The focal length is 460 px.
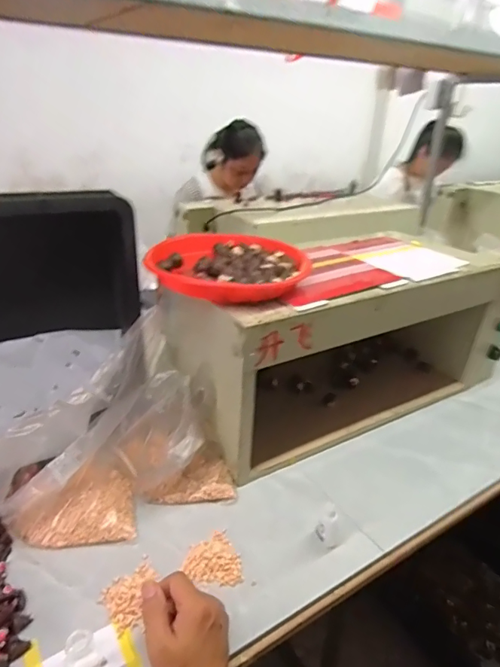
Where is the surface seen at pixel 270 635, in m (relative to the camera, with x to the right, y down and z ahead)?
(0.024, 0.343, 0.520)

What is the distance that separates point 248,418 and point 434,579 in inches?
39.74

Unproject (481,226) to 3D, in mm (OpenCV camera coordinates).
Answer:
(842, -390, 1660)

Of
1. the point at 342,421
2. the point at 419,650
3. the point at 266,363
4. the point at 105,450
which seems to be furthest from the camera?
the point at 419,650

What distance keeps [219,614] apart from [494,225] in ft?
5.313

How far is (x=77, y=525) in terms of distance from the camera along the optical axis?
0.618 meters

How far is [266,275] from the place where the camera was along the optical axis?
2.233 ft

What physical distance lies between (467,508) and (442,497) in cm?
3.8

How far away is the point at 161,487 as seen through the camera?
2.260ft

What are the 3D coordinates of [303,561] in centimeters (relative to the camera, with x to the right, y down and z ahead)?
(7.1, 30.2, 60.2)

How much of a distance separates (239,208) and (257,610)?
0.953 m

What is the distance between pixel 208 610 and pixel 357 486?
1.104 ft

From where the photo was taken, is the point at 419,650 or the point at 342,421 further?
the point at 419,650

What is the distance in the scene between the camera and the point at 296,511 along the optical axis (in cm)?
67.1

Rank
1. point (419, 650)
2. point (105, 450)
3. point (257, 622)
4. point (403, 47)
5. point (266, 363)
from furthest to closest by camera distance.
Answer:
1. point (419, 650)
2. point (403, 47)
3. point (105, 450)
4. point (266, 363)
5. point (257, 622)

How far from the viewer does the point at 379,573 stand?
1.987 feet

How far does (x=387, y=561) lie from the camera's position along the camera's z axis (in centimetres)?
61.5

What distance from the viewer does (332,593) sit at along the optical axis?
0.570 metres

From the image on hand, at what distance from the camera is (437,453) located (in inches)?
31.58

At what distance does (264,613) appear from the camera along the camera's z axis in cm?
53.9

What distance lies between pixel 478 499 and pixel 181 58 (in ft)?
7.414

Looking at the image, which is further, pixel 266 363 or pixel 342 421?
pixel 342 421

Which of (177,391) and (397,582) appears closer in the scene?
(177,391)
